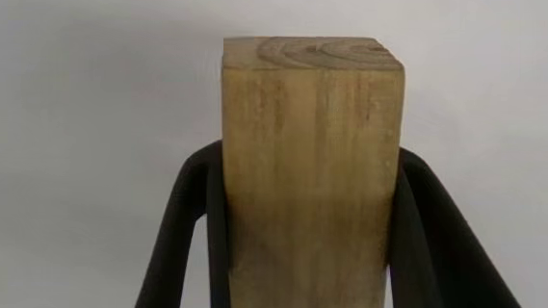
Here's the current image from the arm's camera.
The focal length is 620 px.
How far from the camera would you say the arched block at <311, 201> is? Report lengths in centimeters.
10.7 cm
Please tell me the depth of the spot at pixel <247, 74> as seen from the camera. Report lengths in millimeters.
99 mm
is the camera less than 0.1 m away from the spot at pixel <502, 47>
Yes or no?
no
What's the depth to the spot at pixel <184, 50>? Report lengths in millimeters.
180 mm
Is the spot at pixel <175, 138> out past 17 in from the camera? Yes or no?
no
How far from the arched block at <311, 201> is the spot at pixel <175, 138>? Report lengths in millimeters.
88 mm
